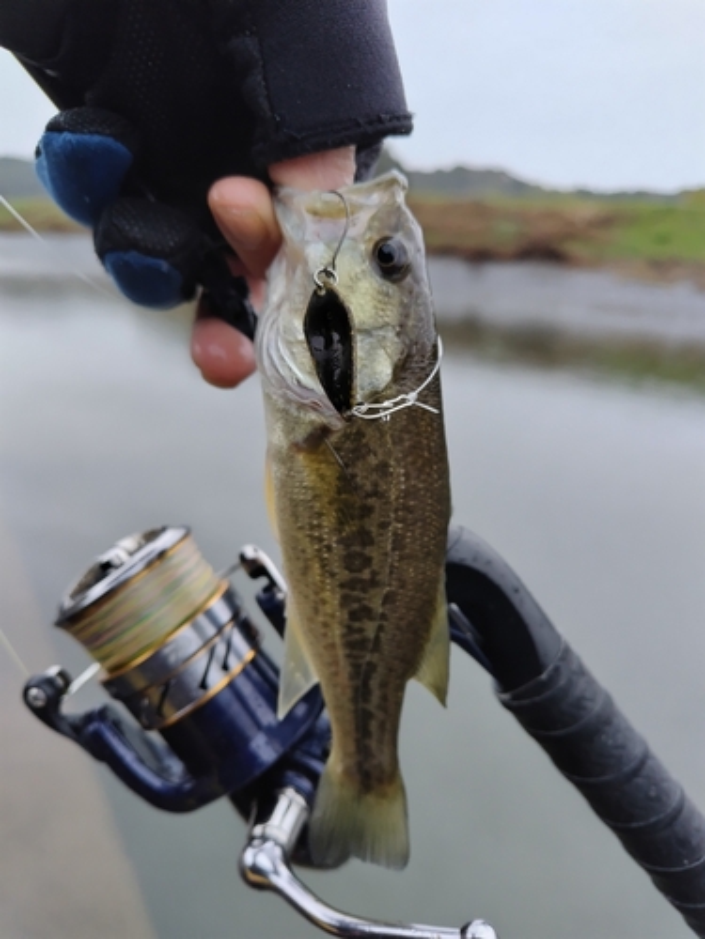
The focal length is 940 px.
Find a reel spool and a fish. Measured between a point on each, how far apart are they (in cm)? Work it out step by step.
Reel spool: at (158, 626), depth: about 27.1 cm
Fish: at (358, 494), depth: about 25.4 cm
Offset in the image plane: about 6.9 cm
Depth offset = 27.1 - 25.4 = 1.7 cm
Straight-line distance = sqrt(offset in the image plane^2 + depth offset^2) = sqrt(6.9^2 + 1.7^2) = 7.1 cm
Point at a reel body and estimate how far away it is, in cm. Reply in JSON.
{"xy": [179, 678], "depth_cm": 27.4}
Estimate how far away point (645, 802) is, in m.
0.294
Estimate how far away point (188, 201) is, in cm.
27.7
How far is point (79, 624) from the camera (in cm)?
26.4
